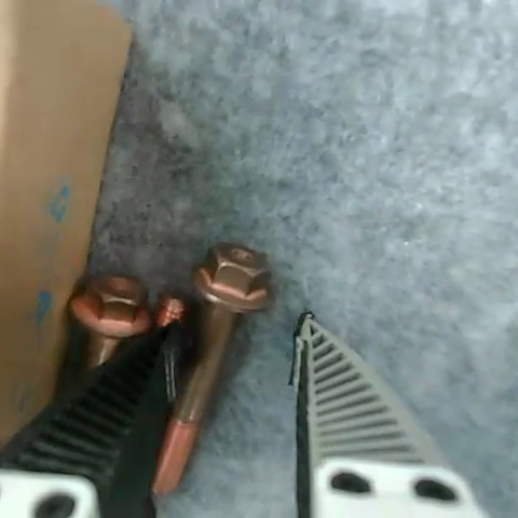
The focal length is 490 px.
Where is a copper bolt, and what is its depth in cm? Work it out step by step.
Location: (111, 308)
Edges: (84, 325), (146, 306)
Span in pixels = sqrt((146 - 84)^2 + (325 - 306)^2) = 65 px
Physical span: about 1.5 cm
Distance = focal length * physical span / span in pixels = 490 * 1.5 / 65 = 11.3 cm
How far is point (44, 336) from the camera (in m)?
0.109
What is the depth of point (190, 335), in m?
0.127
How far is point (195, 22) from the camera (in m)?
0.108
